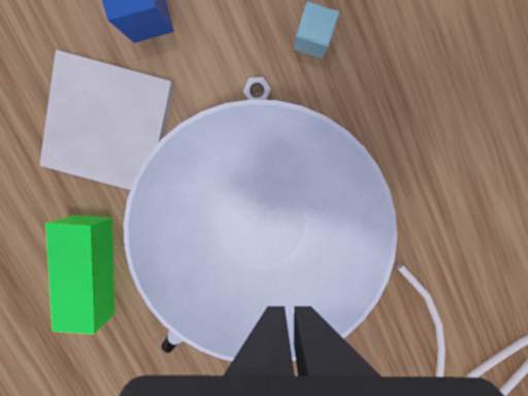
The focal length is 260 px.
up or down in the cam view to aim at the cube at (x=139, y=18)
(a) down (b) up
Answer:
b
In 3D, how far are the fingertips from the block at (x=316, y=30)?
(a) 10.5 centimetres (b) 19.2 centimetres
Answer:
b
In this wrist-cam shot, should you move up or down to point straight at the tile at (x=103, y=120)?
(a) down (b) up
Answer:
b
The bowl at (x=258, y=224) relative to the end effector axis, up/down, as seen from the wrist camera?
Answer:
1.3 centimetres up.
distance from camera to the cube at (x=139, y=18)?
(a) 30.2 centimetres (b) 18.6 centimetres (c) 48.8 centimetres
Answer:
b
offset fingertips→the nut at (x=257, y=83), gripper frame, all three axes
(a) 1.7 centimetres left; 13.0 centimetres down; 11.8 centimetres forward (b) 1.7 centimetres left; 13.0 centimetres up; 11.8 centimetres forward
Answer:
b
